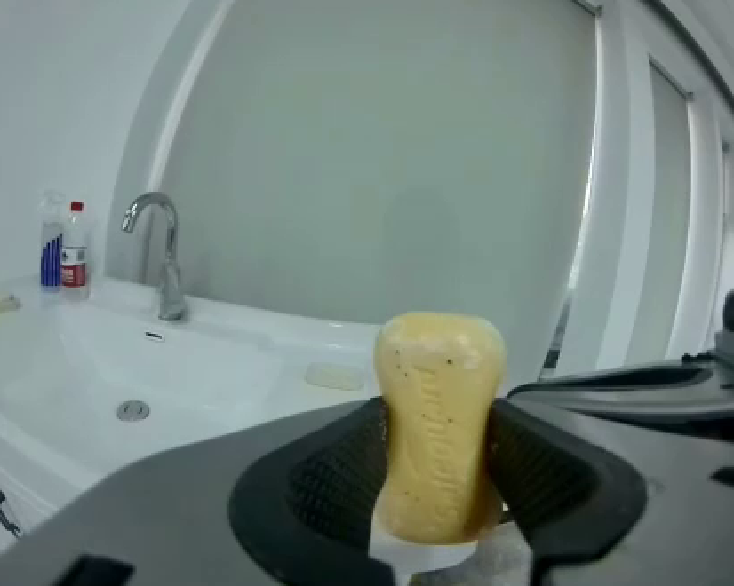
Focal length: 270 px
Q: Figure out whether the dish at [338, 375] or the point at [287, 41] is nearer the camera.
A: The dish at [338, 375]
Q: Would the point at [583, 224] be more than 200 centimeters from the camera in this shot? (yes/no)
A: No
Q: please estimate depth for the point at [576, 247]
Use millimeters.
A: Approximately 909 millimeters
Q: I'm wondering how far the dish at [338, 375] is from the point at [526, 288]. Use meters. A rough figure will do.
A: Approximately 0.81 meters
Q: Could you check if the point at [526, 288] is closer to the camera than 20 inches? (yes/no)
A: No
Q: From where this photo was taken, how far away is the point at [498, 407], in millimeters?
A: Approximately 96 millimeters
